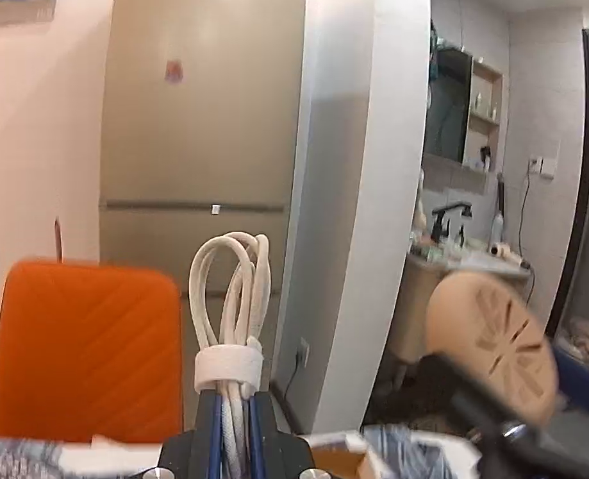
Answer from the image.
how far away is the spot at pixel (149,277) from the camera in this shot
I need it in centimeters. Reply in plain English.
Measured from the camera, the spot at pixel (149,277) is 60.7 cm away.
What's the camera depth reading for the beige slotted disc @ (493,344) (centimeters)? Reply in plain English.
The beige slotted disc @ (493,344) appears at a camera distance of 14.1 cm.
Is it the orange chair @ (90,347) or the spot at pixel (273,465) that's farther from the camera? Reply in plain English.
When the orange chair @ (90,347) and the spot at pixel (273,465) are compared by camera distance, the farther is the orange chair @ (90,347).
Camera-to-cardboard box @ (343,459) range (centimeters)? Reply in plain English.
The range from the camera to the cardboard box @ (343,459) is 43.2 cm.
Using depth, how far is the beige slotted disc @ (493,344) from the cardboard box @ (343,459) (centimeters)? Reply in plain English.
Measured in 3D, the distance from the beige slotted disc @ (493,344) to the cardboard box @ (343,459) is 37.0 cm.
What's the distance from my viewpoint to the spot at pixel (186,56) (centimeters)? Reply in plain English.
As far as I can tell, the spot at pixel (186,56) is 89.9 cm from the camera.
